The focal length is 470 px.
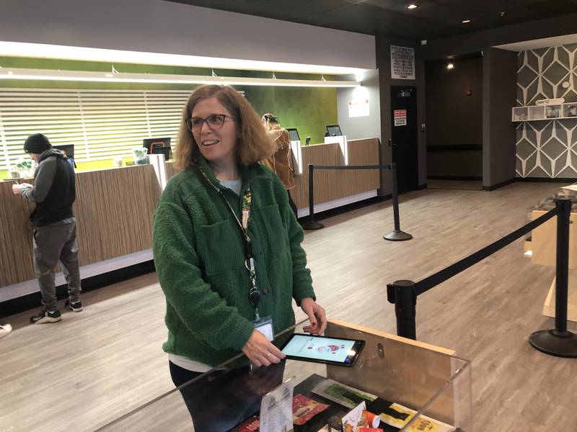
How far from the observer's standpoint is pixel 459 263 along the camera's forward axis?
186 cm

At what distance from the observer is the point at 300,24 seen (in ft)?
21.8

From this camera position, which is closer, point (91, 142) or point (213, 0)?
point (213, 0)

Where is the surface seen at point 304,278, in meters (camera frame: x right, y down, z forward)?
(0.05, 0.21, 1.56)

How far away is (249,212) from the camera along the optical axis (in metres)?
1.38

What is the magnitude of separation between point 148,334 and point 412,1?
16.7 ft

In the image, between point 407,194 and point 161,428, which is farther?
point 407,194

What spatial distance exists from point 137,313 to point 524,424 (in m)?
2.87

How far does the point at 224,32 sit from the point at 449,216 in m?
3.94

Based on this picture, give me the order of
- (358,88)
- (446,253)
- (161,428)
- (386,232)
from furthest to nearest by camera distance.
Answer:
1. (358,88)
2. (386,232)
3. (446,253)
4. (161,428)

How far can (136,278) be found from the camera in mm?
4883

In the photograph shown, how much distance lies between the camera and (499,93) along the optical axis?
8.80 meters

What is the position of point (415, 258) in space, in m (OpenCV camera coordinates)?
(1.30, 0.43, 4.87)

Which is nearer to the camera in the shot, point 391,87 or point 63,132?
point 63,132

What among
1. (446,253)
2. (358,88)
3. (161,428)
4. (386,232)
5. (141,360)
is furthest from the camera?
(358,88)

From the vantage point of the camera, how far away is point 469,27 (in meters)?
8.00

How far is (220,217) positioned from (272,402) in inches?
19.7

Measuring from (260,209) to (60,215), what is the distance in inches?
118

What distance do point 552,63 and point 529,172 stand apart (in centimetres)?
210

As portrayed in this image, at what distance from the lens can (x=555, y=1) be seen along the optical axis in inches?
259

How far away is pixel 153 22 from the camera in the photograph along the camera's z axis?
485cm

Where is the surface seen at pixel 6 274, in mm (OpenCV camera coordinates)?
(-2357, 492, 3955)

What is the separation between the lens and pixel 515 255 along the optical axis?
4.79 m
